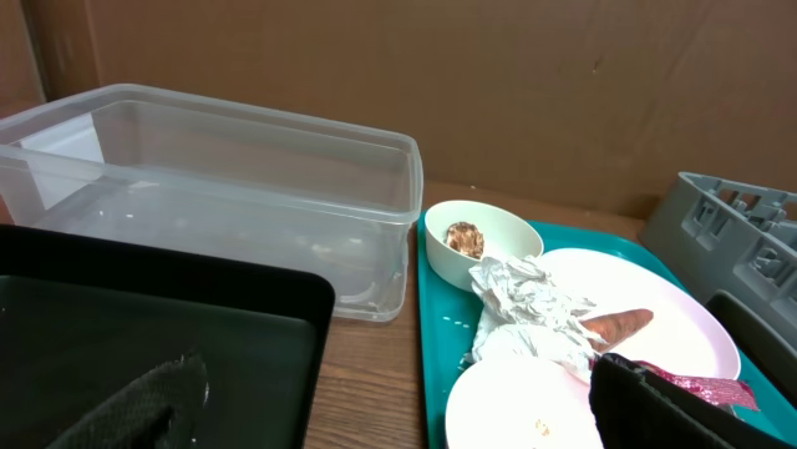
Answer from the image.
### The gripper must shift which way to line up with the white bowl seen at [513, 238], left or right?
Right.

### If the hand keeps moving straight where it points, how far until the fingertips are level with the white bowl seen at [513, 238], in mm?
Approx. 313 millimeters.

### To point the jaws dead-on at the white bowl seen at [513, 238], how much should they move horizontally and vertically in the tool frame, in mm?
Right 122 millimeters, then down 131 millimeters.

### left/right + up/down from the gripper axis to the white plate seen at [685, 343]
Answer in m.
Right 0.266 meters, then down 0.189 meters.

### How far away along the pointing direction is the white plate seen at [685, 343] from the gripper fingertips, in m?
Approx. 0.216 meters.

